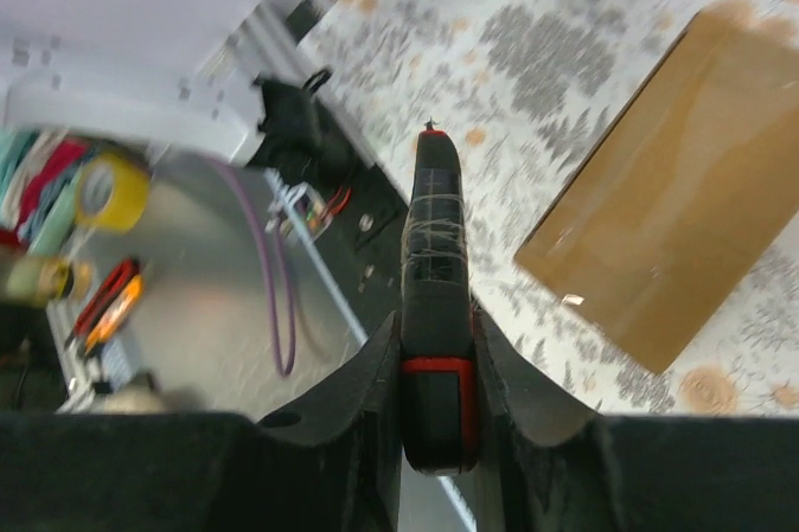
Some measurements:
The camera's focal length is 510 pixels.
Query: Quick question, how long is the box at [737, 126]?
Result: 18.9 cm
Query: Depth reading at the box at [737, 126]?
Result: 28.8 cm
Query: Measure the width of the box at [737, 126] from the image.
Result: 11.2 cm
